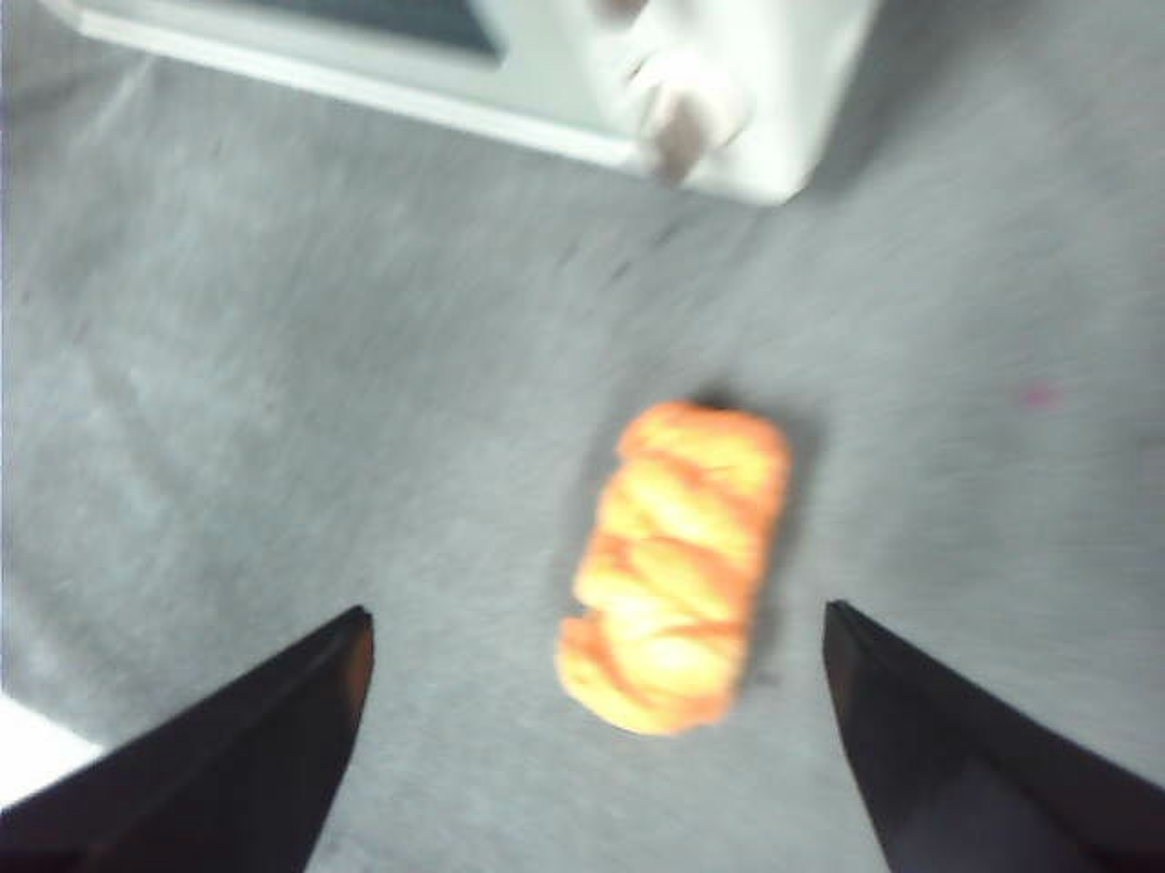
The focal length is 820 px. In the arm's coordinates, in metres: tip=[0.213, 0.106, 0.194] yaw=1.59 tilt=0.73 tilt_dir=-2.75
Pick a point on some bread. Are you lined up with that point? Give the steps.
Bread: at (678, 564)
Going straight down, the gripper lands at: (743, 663)
Offset right in the image ≈ -0.017 m
Offset up in the image ≈ 0.029 m
Image right, in the arm's axes = (cos(yaw), sin(yaw)) = (cos(1.59), sin(1.59)) = (-0.019, 1.000)
Image up, in the arm's axes = (-sin(yaw), cos(yaw)) = (-1.000, -0.019)
Move = offset right × image right + offset up × image up = -0.017 × (-0.019, 1.000) + 0.029 × (-1.000, -0.019) = (-0.029, -0.018) m
Target = tip + move = (0.213, 0.106) + (-0.029, -0.018) = (0.184, 0.088) m
Distance to move = √((-0.029)² + (-0.018)²) = 0.034 m
Lined up (within 0.02 m)? 0.034 ≥ 0.02, so no
